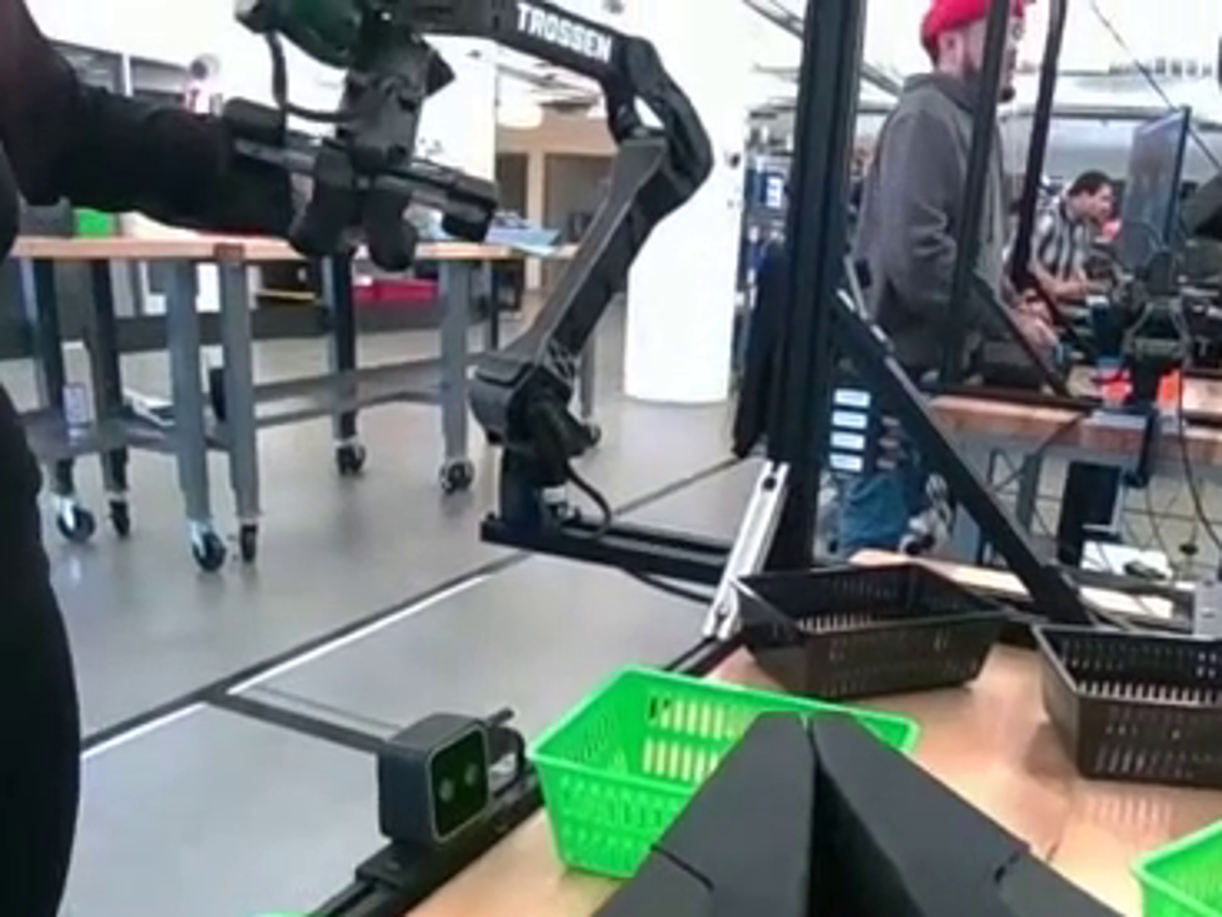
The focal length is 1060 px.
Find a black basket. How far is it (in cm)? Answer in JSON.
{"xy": [865, 629], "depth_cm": 65.2}
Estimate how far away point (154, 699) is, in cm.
247.9
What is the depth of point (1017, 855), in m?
0.07
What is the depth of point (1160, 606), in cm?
85.2
